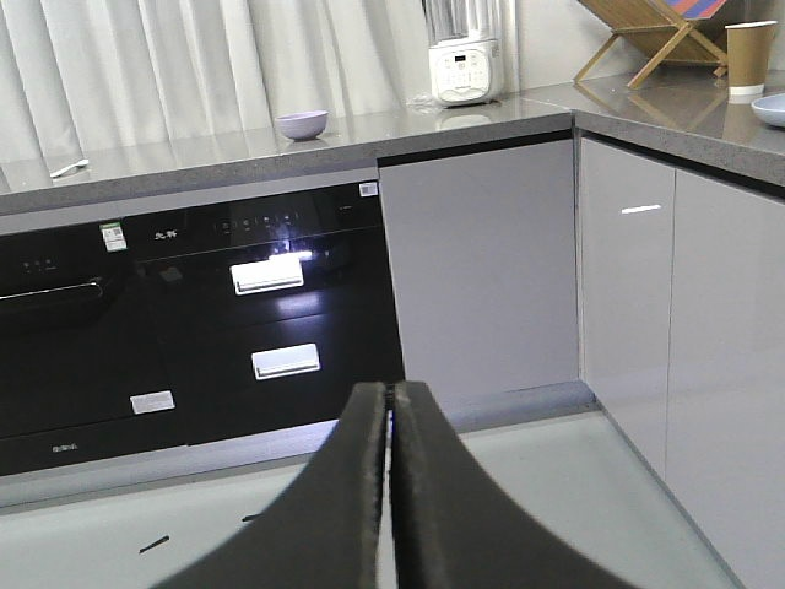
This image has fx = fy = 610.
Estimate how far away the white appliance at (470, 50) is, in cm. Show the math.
True size ≈ 19.0 cm
Edges: (429, 53), (499, 48)
Size in pixels = √((499 − 429)² + (53 − 48)²) = 70 px
Depth = focal length × true size ÷ size in pixels = 610 × 19.0 ÷ 70 = 165.6 cm
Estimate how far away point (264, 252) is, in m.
1.447
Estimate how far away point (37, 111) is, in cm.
186.5
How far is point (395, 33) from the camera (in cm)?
191.4
